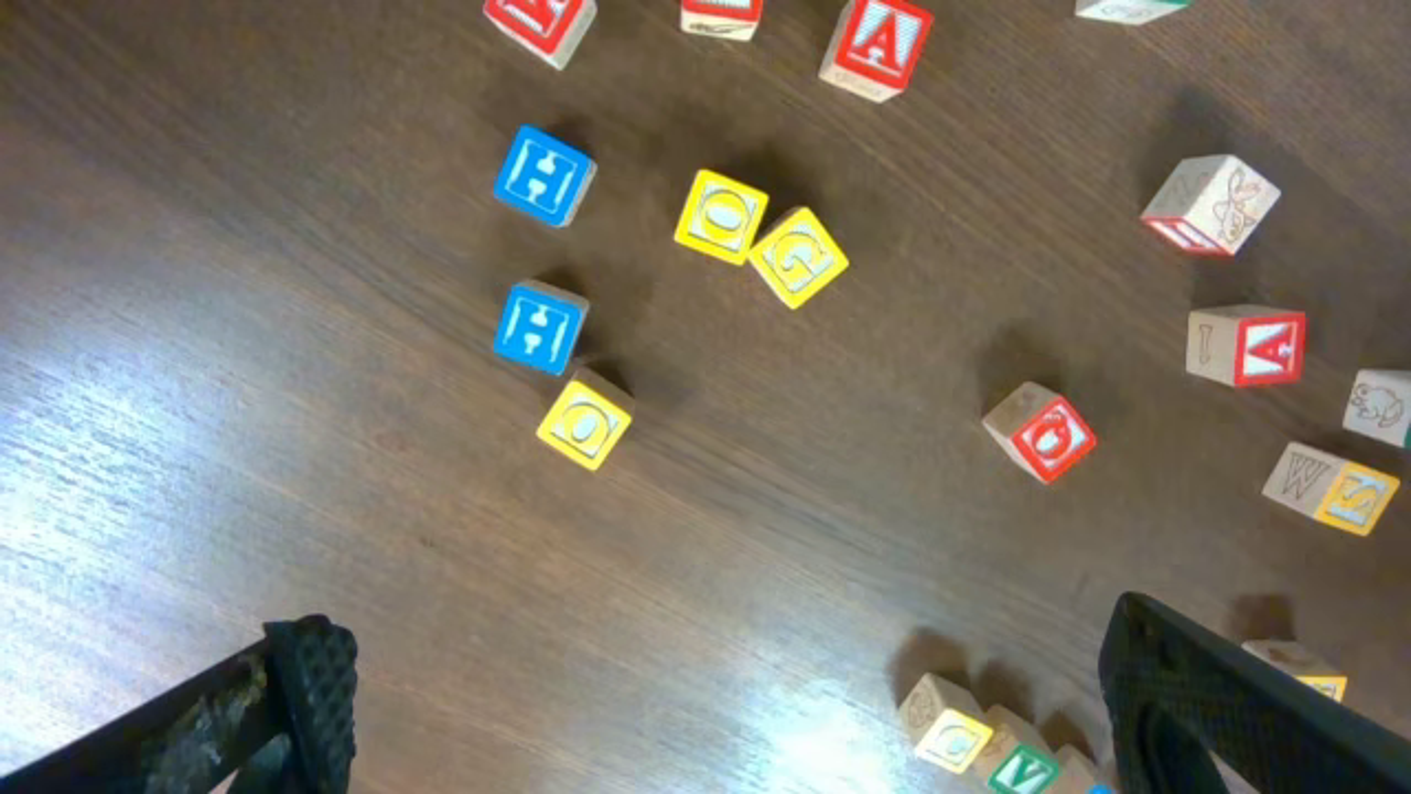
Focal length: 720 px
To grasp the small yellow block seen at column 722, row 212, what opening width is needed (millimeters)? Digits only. 30
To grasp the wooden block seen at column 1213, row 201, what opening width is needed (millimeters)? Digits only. 40
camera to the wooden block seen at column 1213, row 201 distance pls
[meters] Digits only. 0.293
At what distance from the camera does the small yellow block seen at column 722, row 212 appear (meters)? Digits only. 0.287
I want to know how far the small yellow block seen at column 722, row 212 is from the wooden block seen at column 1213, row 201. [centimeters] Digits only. 20.4
